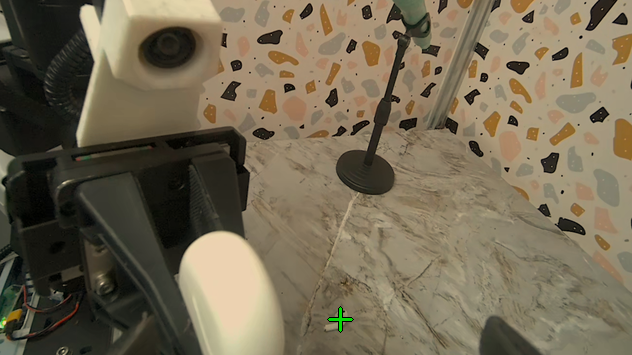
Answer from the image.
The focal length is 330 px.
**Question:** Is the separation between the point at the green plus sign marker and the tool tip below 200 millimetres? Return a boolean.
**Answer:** false

